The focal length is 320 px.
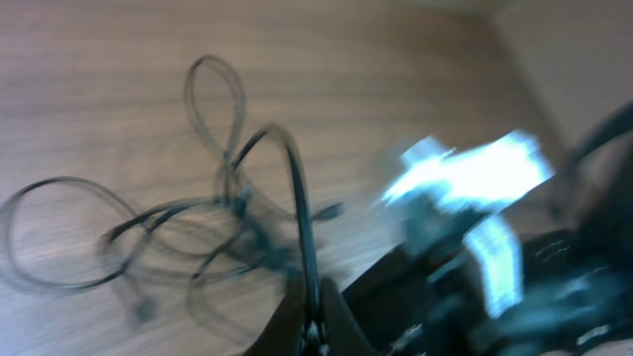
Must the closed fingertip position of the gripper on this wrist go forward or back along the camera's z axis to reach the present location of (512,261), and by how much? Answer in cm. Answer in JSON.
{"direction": "forward", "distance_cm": 6.6}

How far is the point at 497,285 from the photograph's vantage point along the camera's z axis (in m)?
0.15

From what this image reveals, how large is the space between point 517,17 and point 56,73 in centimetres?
99.9

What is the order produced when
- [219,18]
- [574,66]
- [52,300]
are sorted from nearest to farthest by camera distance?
1. [52,300]
2. [219,18]
3. [574,66]

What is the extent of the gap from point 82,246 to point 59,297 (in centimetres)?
4.3

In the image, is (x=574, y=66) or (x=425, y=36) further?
(x=574, y=66)

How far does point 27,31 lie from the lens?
13.11 inches

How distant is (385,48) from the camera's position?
0.60 m

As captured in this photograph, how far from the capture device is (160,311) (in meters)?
0.29

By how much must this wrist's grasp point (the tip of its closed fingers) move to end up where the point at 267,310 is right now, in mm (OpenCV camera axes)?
(-50, 102, 235)

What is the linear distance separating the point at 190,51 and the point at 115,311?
1.019 feet

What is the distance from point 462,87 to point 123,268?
0.68m

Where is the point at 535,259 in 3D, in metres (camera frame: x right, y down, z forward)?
(0.111, 0.041, 0.161)

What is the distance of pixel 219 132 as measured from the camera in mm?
385

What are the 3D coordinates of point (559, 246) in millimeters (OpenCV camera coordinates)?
(124, 35, 163)

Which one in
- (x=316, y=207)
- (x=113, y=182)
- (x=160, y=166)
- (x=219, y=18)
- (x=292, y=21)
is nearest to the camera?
(x=113, y=182)

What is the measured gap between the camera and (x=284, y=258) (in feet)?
1.18

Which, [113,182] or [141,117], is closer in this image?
[113,182]

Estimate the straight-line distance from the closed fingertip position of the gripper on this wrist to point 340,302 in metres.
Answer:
0.02

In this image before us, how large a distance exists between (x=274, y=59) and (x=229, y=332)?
14.25 inches

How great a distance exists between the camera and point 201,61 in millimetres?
413

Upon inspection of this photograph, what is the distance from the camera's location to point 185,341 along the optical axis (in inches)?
11.34

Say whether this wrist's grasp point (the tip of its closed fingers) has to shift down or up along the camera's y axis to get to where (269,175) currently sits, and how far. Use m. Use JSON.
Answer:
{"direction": "up", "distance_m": 0.038}

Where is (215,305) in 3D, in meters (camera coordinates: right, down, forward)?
(-0.099, 0.123, 0.311)

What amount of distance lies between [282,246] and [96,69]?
28.3 centimetres

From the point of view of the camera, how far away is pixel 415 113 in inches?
22.39
